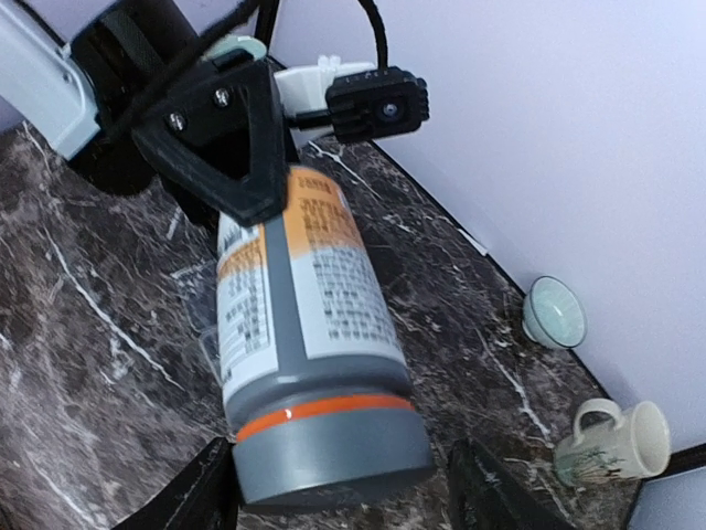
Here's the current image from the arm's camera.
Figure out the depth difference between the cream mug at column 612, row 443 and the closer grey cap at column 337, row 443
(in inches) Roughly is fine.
roughly 10in
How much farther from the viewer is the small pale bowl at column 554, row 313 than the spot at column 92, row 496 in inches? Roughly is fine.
roughly 10in
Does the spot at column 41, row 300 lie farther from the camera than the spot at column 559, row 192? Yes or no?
no
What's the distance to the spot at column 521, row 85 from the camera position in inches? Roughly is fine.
roughly 17in
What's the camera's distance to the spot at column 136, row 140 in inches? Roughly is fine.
roughly 5in
